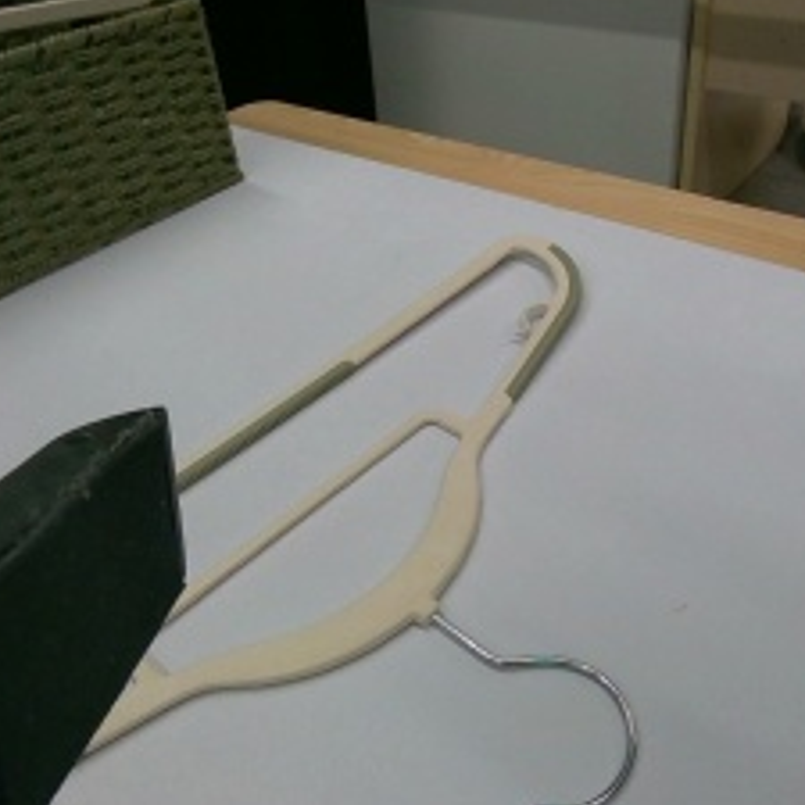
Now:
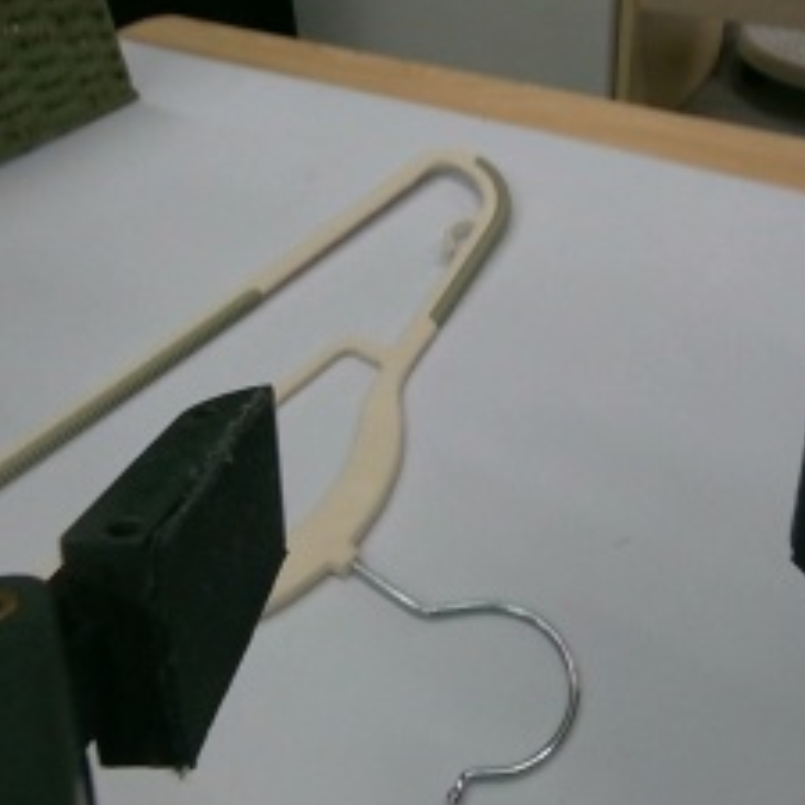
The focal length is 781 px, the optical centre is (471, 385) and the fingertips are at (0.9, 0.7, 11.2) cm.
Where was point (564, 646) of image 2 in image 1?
[624, 703]
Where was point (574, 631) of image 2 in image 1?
[633, 689]
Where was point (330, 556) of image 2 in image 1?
[414, 607]
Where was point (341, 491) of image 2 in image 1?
[424, 549]
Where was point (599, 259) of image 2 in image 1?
[664, 343]
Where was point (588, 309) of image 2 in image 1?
[653, 390]
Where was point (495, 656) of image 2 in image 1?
[559, 709]
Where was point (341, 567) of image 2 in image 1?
[423, 618]
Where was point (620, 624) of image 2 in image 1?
[676, 685]
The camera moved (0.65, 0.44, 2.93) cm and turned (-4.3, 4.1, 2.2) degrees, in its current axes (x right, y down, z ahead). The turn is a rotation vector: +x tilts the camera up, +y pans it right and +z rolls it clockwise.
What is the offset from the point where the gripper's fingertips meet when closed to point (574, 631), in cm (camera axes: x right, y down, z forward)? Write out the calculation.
Match in image 1: (633, 689)
Lens distortion: small
Corrected for the turn = (633, 689) rotated by (4.3, -4.1, -2.2) degrees = (582, 615)
Parallax in y = 615 - 631 = -16 px
Pixels from centre = 615 - 385 = 230 px
Depth = (focal length * move down - pixels from centre * move ahead) / parallax = (781 * 0.44 - 230 * 2.93) / (-16) = (343.64 - 673.9) / (-16) = -330.26 / (-16) = 20.6 cm
Right of the camera = (x - centre x) * depth / focal length = (574 - 471) * 20.6 / 781 = 2.7 cm
Down from the camera = (y - centre y) * depth / focal length = (631 - 385) * 20.6 / 781 = 6.5 cm
Offset = (right, down, depth) - fingertips = (2.7, 6.5, 20.6) - (0.9, 0.7, 11.2) = (1.8, 5.8, 9.4) cm
Is that point where the fingertips would close? no
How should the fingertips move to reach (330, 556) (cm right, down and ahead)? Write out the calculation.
Match in image 1: (414, 607)
Lens distortion: small
Corrected for the turn = (414, 607) rotated by (4.3, -4.1, -2.2) degrees = (366, 549)
Parallax in x = 366 - 330 = 36 px
Pixels from centre = 366 - 471 = -105 px
Depth = (focal length * move right - pixels from centre * move ahead) / parallax = (781 * 0.65 - (-105) * 2.93) / 36 = (507.65 - (-307.65)) / 36 = 815.3 / 36 = 22.6 cm
Right of the camera = (x - centre x) * depth / focal length = (330 - 471) * 22.6 / 781 = -4.1 cm
Down from the camera = (y - centre y) * depth / focal length = (556 - 385) * 22.6 / 781 = 4.9 cm
Offset = (right, down, depth) - fingertips = (-4.1, 4.9, 22.6) - (0.9, 0.7, 11.2) = (-5.0, 4.2, 11.4) cm
Is that point where the fingertips would close? no
